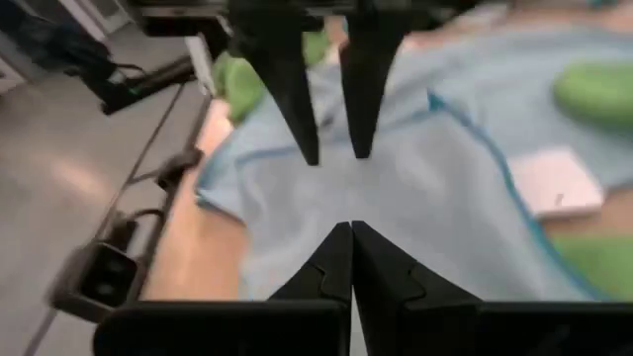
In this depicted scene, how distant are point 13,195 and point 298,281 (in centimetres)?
409.5

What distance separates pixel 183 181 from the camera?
34.8 cm

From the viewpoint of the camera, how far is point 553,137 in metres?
0.198

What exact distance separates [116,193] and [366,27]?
99.45 inches

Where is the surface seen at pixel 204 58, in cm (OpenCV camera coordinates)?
(-17.3, -18.5, 48.4)

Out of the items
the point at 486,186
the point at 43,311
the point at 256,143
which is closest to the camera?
the point at 486,186

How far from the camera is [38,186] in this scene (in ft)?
9.504

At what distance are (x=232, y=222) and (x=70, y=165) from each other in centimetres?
347.7

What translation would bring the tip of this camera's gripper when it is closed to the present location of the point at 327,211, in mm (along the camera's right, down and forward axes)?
(-4, 3, 112)

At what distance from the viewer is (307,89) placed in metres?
0.159

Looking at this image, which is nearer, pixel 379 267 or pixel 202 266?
pixel 379 267

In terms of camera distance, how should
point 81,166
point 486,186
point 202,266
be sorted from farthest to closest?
point 81,166 → point 202,266 → point 486,186

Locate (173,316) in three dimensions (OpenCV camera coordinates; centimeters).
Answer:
(-1.6, 1.5, 3.5)

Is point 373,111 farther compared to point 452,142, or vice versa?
point 452,142

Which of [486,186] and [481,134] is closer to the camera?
[486,186]

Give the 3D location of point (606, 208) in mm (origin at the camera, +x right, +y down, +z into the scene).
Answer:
(148, 14, 162)

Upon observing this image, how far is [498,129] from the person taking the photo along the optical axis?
0.721 ft

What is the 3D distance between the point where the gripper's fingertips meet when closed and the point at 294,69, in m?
0.089

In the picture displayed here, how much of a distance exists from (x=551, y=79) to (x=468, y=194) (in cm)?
12.5

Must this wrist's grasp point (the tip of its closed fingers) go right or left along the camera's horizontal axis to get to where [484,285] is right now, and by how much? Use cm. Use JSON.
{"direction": "right", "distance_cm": 6.6}

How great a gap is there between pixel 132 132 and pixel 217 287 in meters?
3.153

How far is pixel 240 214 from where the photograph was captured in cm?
25.5

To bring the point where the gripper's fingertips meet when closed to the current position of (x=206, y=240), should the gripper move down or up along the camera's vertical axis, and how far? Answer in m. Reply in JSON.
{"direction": "down", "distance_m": 0.032}

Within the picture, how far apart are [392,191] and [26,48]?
2.155ft

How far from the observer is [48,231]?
7.400 ft

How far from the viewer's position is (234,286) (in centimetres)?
22.5

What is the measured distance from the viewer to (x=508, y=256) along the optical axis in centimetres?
14.7
